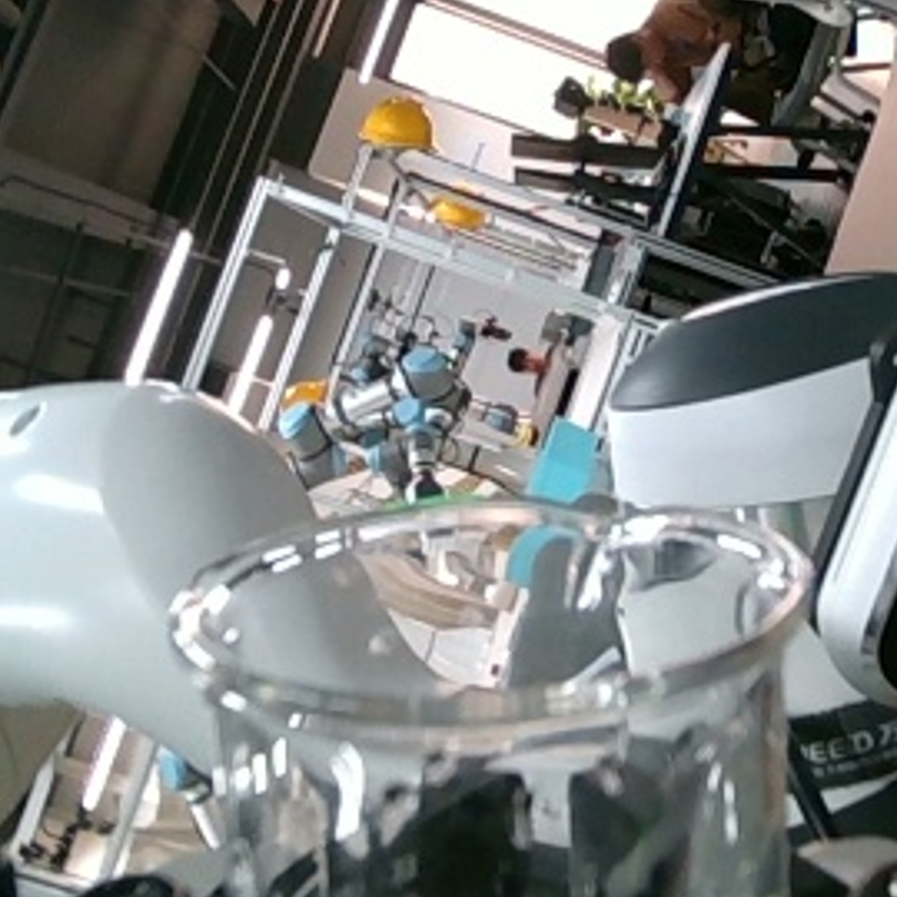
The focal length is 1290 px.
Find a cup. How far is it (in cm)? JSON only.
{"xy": [499, 712], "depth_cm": 9.1}
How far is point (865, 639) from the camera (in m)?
0.174
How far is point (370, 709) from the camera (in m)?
0.091
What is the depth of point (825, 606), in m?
0.181
